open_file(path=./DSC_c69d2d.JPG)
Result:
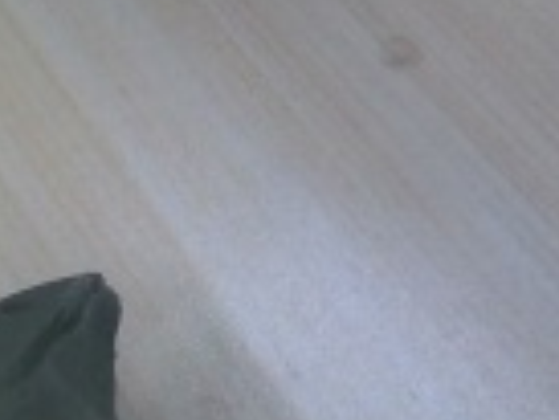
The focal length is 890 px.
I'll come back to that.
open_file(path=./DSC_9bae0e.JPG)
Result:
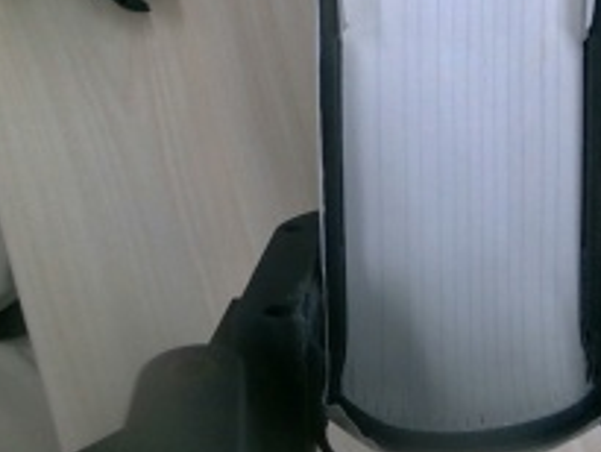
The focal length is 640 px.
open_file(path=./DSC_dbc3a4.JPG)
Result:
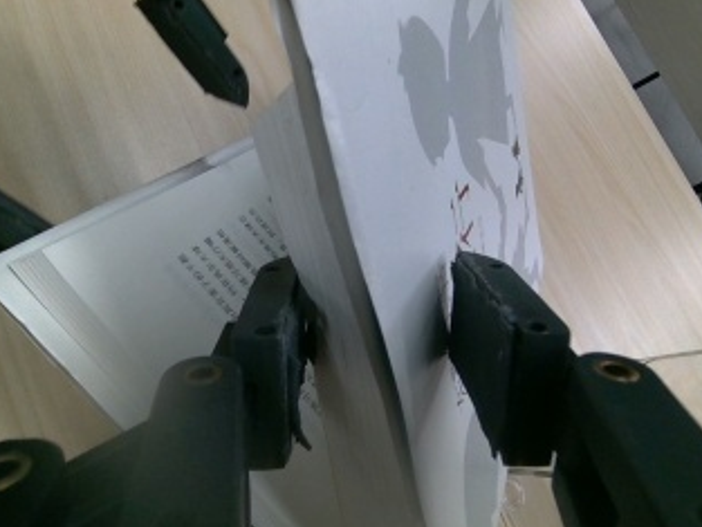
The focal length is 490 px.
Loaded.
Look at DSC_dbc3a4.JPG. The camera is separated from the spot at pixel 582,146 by 38 cm.
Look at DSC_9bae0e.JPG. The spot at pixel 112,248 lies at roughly 31 cm from the camera.
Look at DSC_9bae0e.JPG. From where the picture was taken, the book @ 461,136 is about 8 cm away.
